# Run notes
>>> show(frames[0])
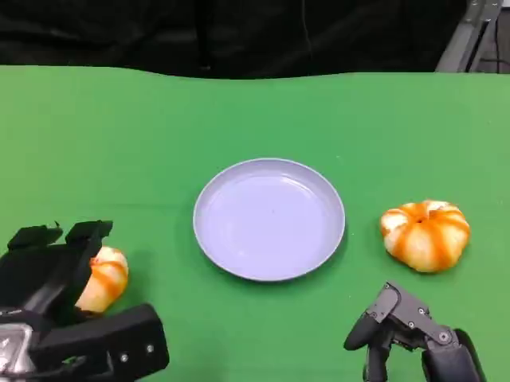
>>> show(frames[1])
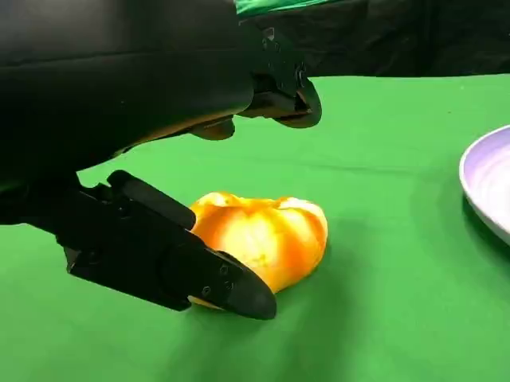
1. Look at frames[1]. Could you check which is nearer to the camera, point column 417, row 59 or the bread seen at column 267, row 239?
bread seen at column 267, row 239
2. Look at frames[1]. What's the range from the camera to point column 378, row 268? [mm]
194
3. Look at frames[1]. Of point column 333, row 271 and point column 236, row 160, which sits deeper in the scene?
point column 236, row 160
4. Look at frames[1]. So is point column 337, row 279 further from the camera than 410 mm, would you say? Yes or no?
no
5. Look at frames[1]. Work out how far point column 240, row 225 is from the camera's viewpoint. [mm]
170
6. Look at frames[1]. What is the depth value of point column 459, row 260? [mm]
186
